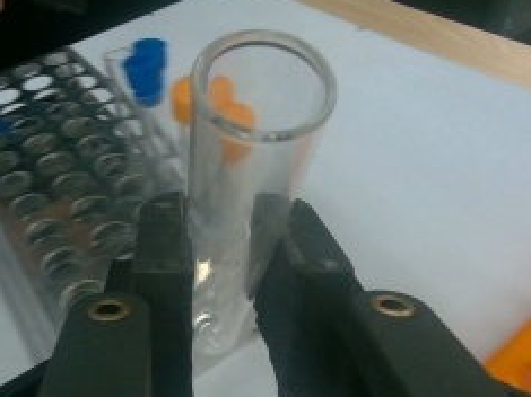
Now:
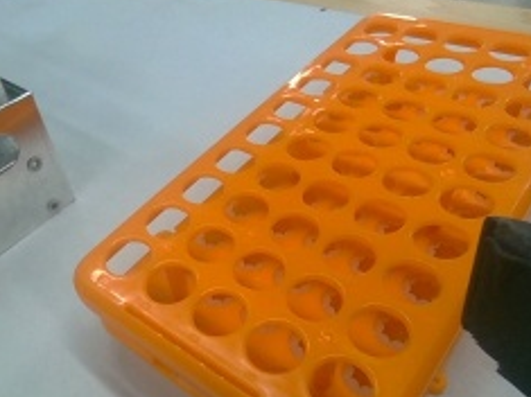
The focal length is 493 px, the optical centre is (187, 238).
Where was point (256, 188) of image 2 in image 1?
out of view
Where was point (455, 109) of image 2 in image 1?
out of view
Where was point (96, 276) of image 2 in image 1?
out of view
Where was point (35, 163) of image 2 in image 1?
hidden
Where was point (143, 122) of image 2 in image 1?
[355, 228]
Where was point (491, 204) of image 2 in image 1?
out of view
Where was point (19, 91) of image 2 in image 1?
hidden
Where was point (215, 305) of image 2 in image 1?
out of view
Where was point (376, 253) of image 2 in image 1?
out of view
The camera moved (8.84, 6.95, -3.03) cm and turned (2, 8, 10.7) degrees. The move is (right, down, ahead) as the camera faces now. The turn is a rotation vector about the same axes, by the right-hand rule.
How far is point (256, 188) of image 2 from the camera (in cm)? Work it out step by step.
In image 1: out of view, so can't triangulate
Depth by eye: about 20.2 cm
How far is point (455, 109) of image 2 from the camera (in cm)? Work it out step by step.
In image 1: out of view, so can't triangulate
Depth by eye: about 21.7 cm
